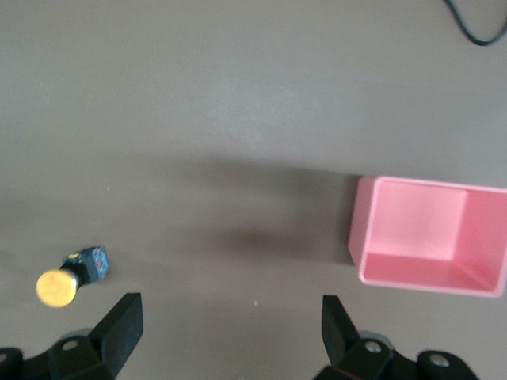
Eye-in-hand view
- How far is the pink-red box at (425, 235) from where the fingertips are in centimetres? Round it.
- It's 30cm.
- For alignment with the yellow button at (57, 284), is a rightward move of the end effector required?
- No
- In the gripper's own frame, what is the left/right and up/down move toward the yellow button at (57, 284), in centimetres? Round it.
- Move 19cm left and 5cm down.
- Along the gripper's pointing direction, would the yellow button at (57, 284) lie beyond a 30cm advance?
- No
